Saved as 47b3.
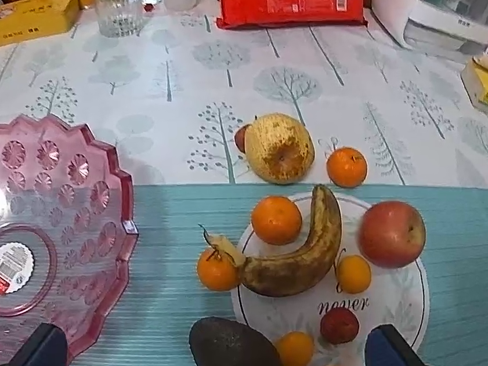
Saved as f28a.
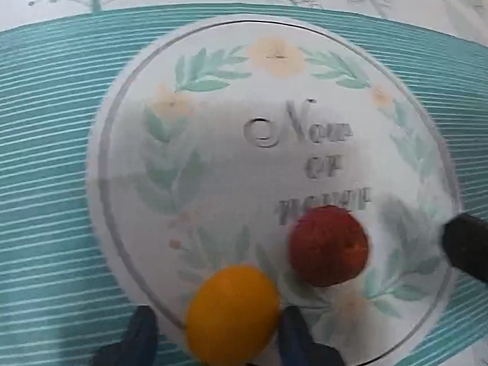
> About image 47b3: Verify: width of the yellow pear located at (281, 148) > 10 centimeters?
No.
